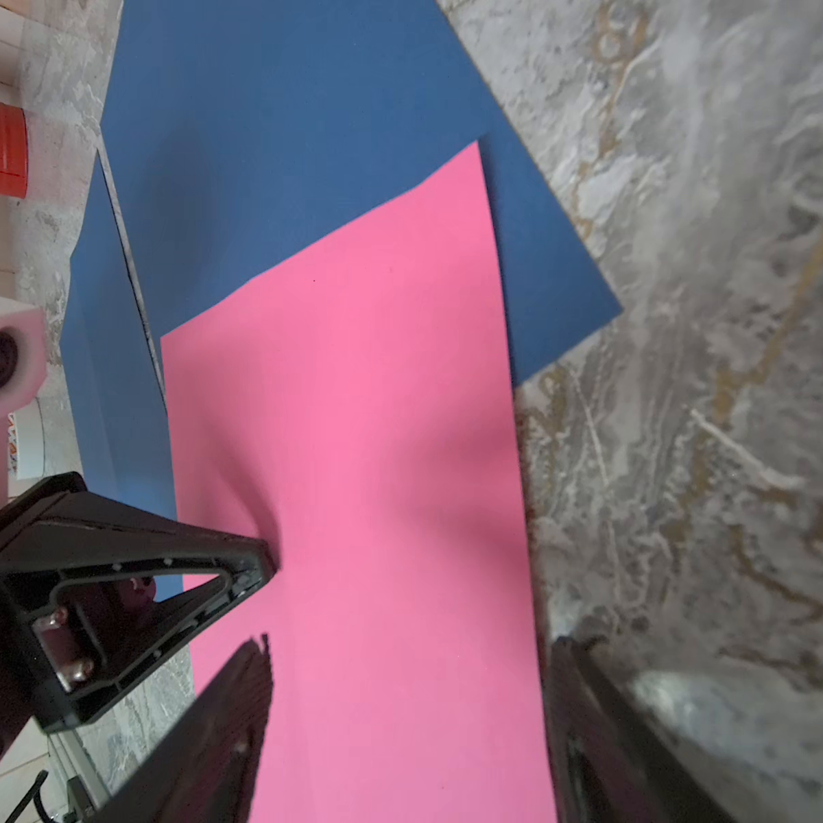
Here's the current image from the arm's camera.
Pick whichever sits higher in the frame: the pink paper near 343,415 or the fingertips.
the pink paper near 343,415
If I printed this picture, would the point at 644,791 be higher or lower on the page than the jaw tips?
lower
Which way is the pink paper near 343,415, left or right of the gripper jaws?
left
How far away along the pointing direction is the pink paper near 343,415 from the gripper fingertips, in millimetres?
62
